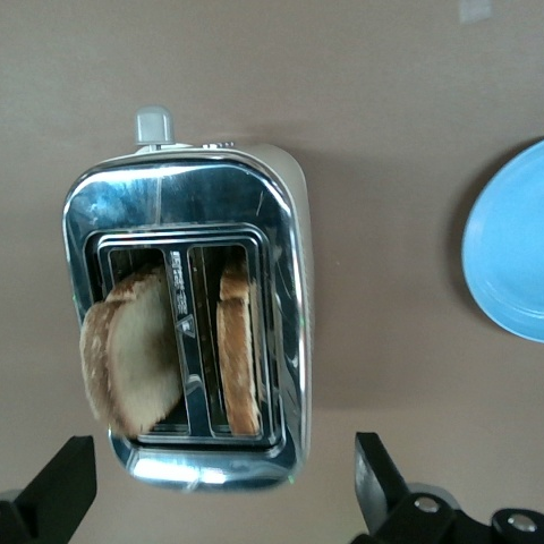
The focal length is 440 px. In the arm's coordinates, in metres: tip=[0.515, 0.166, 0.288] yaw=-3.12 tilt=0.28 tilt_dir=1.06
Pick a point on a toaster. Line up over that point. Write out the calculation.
Toaster: at (172, 204)
Where the gripper would land: (266, 314)
Offset right in the picture ~ -0.054 m
Offset up in the picture ~ 0.069 m
Picture right, in the arm's axes = (cos(yaw), sin(yaw)) = (cos(-3.12), sin(-3.12)) = (-1.000, -0.022)
Picture up, in the arm's axes = (-sin(yaw), cos(yaw)) = (0.022, -1.000)
Move = offset right * picture right + offset up * picture up = -0.054 * (-1.000, -0.022) + 0.069 * (0.022, -1.000) = (0.056, -0.068) m
New position = tip + move = (0.515, 0.166) + (0.056, -0.068) = (0.571, 0.098) m
Distance to move = sqrt(0.056**2 + (-0.068)**2) = 0.088 m
Lined up before the move (within 0.02 m)? 0.088 >= 0.02, so no
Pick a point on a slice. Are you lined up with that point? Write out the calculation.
Slice: at (132, 373)
Where the gripper would land: (266, 314)
Offset right in the picture ~ -0.080 m
Offset up in the picture ~ -0.030 m
Picture right, in the arm's axes = (cos(yaw), sin(yaw)) = (cos(-3.12), sin(-3.12)) = (-1.000, -0.022)
Picture up, in the arm's axes = (-sin(yaw), cos(yaw)) = (0.022, -1.000)
Move = offset right * picture right + offset up * picture up = -0.080 * (-1.000, -0.022) + (-0.030) * (0.022, -1.000) = (0.079, 0.032) m
New position = tip + move = (0.515, 0.166) + (0.079, 0.032) = (0.594, 0.198) m
Distance to move = sqrt(0.079**2 + 0.032**2) = 0.085 m
Lined up (within 0.02 m)? 0.085 >= 0.02, so no
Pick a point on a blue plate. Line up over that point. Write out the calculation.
Blue plate: at (540, 227)
Where the gripper would land: (266, 314)
Offset right in the picture ~ 0.234 m
Offset up in the picture ~ 0.021 m
Picture right, in the arm's axes = (cos(yaw), sin(yaw)) = (cos(-3.12), sin(-3.12)) = (-1.000, -0.022)
Picture up, in the arm's axes = (-sin(yaw), cos(yaw)) = (0.022, -1.000)
Move = offset right * picture right + offset up * picture up = 0.234 * (-1.000, -0.022) + 0.021 * (0.022, -1.000) = (-0.234, -0.026) m
New position = tip + move = (0.515, 0.166) + (-0.234, -0.026) = (0.281, 0.140) m
Distance to move = sqrt((-0.234)**2 + (-0.026)**2) = 0.235 m
Lined up before the move (within 0.02 m)? 0.235 >= 0.02, so no
